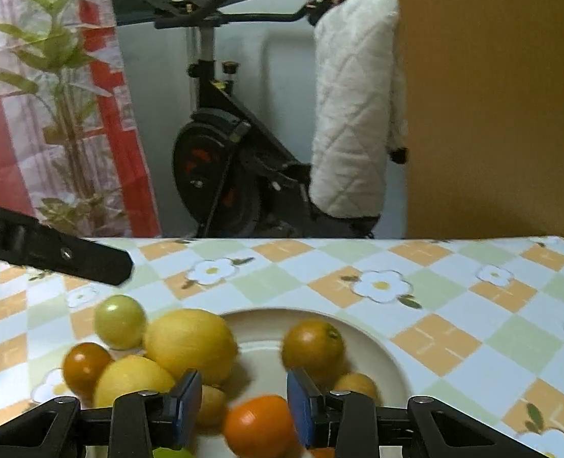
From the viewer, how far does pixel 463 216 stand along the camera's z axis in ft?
1.681

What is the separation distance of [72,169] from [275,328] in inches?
36.76

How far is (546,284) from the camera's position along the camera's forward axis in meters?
0.313

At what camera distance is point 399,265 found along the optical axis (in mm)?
374

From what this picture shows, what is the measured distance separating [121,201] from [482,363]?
3.571 ft

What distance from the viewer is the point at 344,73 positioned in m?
0.667

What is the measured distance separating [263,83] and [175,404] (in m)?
1.432

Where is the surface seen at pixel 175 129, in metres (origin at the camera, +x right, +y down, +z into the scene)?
(-0.442, -0.434, 1.532)

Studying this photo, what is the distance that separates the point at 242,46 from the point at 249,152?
1.672 ft

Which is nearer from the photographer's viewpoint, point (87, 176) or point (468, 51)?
point (468, 51)

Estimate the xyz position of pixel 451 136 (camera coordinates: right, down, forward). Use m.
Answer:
(0.235, -0.134, 0.480)

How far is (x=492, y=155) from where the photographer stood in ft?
1.473

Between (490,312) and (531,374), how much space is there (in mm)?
77

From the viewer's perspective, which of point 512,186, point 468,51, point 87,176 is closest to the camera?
point 468,51

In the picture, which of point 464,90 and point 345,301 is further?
point 464,90

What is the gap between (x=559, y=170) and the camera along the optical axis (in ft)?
1.277

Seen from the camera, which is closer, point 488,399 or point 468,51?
point 488,399

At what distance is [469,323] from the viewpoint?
0.279 metres

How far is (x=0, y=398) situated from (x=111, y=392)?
0.545 ft

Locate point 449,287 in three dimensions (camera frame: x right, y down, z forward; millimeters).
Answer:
(158, 50, 330)

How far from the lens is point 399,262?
0.380m

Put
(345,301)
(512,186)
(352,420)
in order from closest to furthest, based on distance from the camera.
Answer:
(352,420) → (345,301) → (512,186)

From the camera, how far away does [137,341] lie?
0.285m
